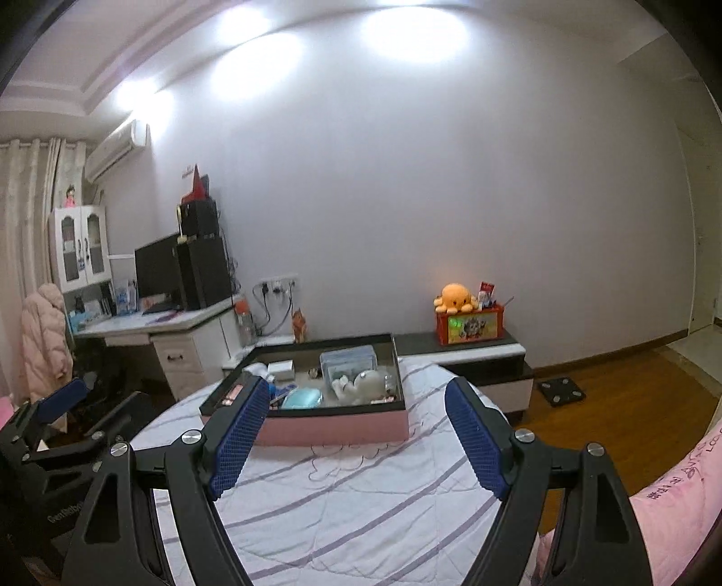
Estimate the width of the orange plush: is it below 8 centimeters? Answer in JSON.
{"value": false}
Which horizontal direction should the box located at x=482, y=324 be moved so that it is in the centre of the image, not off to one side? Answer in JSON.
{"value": "left"}
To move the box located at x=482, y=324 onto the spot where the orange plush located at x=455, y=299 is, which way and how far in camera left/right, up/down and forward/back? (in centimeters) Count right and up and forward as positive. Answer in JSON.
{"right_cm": -14.5, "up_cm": 11.6, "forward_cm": 0.4}
